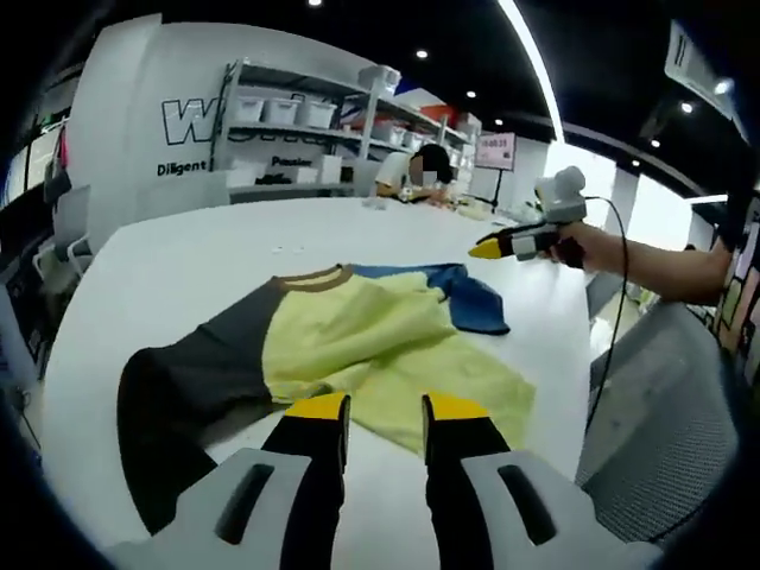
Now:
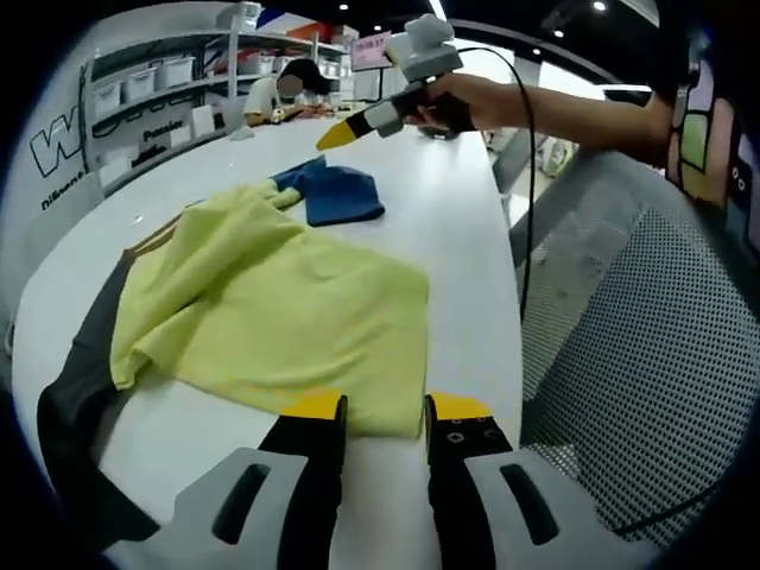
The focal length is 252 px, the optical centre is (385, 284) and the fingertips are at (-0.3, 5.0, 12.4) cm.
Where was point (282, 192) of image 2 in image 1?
[432, 290]
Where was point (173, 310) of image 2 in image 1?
[351, 361]
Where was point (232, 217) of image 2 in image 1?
[407, 306]
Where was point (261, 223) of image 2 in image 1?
[434, 321]
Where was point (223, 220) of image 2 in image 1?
[398, 304]
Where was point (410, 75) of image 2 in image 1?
[549, 217]
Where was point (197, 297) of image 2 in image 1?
[371, 358]
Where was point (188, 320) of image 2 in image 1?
[363, 373]
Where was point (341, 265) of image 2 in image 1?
[481, 370]
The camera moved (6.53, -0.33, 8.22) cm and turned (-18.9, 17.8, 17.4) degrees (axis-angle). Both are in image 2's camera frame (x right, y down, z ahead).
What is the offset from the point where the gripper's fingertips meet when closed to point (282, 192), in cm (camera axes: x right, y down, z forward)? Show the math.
Match in image 1: (432, 290)
Lens distortion: too large to triangulate
Depth: about 28.7 cm
Right of the camera: about -13.2 cm
Down from the camera: about -11.6 cm
Offset = (right, down, depth) - fingertips = (-13.2, -11.6, 28.7) - (-0.3, 5.0, 12.4) = (-12.9, -16.6, 16.3) cm
Would the fingertips close on that exact spot? no
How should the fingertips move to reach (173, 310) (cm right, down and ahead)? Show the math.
Match in image 1: (351, 361)
Lens distortion: too large to triangulate
Depth: about 13.3 cm
Right of the camera: about -15.2 cm
Down from the camera: about 1.9 cm
Offset = (right, down, depth) - fingertips = (-15.2, 1.9, 13.3) - (-0.3, 5.0, 12.4) = (-14.9, -3.1, 0.9) cm
Would the fingertips close on that exact spot? no
